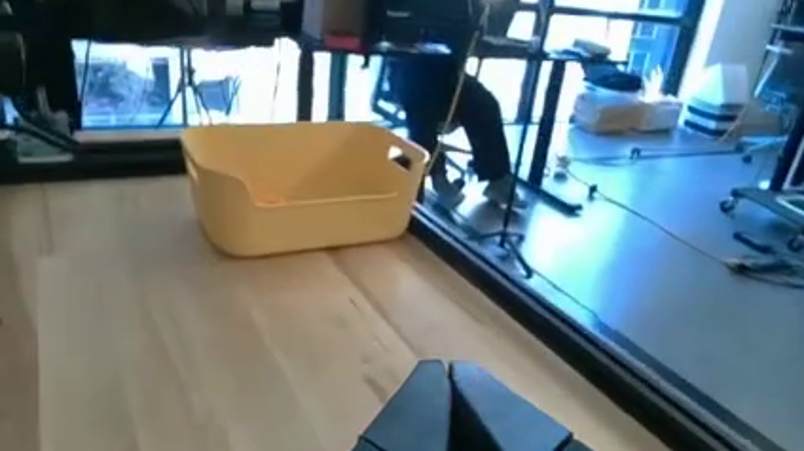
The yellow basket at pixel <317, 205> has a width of 19.2 cm.
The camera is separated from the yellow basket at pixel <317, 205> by 50.4 cm.
